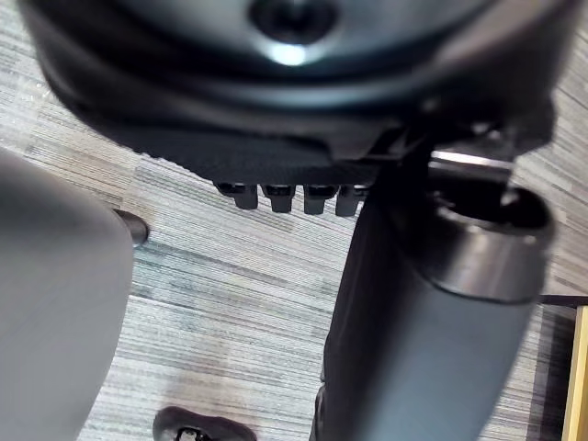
Operator: How far is the surface at (x=333, y=175) from me, looking through this camera? Report lengths in cm. Round it.
Robot: 6cm.
Operator: The surface at (x=152, y=226) to the surface at (x=475, y=336), how far? Report lengths in cm. Round it.
Robot: 52cm.
Operator: Along the viewing direction, how far away is the surface at (x=208, y=85)? Report lengths in cm. Round it.
Robot: 4cm.
Operator: camera to the surface at (x=475, y=336) longer than camera to the surface at (x=304, y=336)?
Robot: No.
Operator: what is distance between the surface at (x=208, y=85) and the surface at (x=304, y=336)
Report lengths in cm. Round it.
Robot: 55cm.
Operator: Find the distance between the surface at (x=152, y=226) and the camera. Report lengths in cm. Round it.
Robot: 47cm.
Operator: Please report the distance between the lens and the surface at (x=300, y=168). Report lengths in cm. Round it.
Robot: 6cm.
